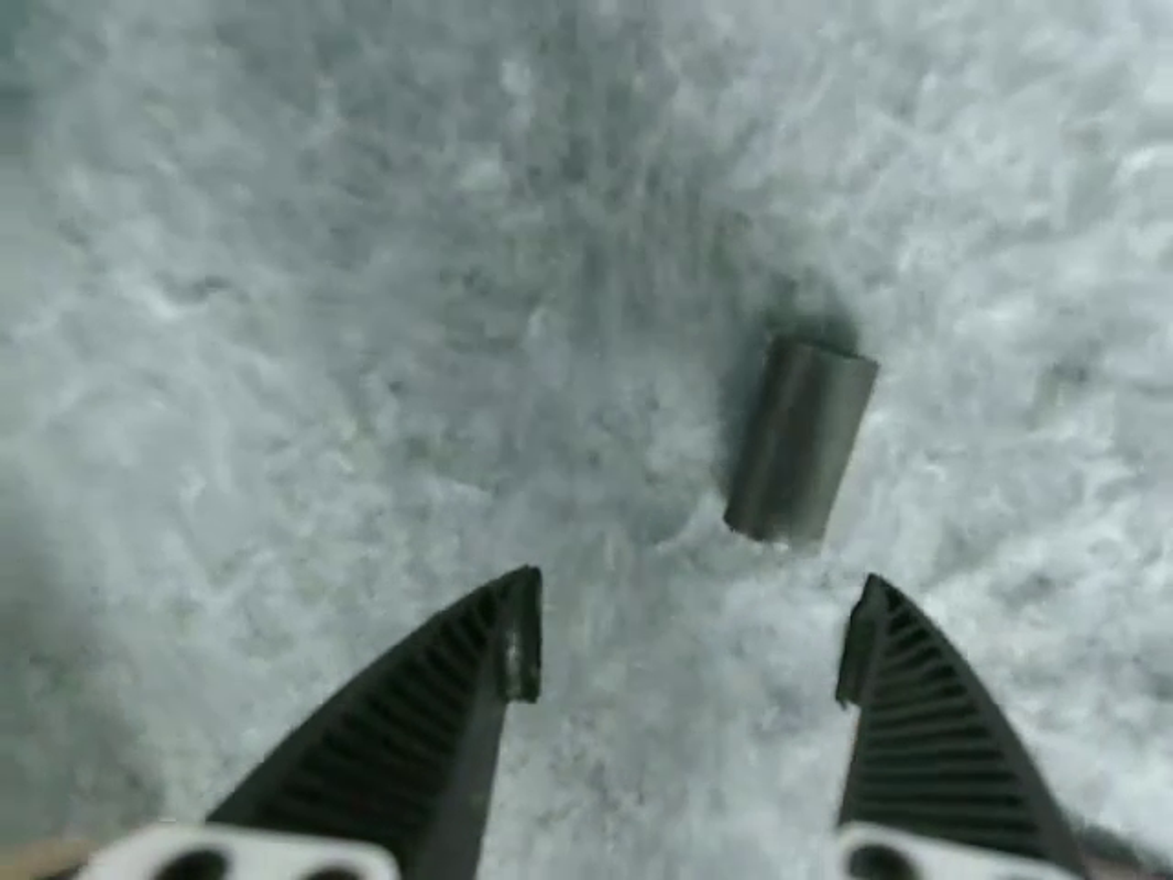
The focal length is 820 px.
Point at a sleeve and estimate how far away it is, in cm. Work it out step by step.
Location: (800, 440)
Edge pixels: (769, 540), (827, 343)
Size in the image = √((827 − 769)² + (540 − 343)²) = 205 px
Actual size ≈ 3.4 cm
Depth = focal length × actual size / size in the image = 820 × 3.4 / 205 = 13.6 cm
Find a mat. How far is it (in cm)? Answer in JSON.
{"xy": [330, 330], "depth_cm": 15.1}
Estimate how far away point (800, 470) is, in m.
0.136
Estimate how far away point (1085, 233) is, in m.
0.137
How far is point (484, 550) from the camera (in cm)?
15.6
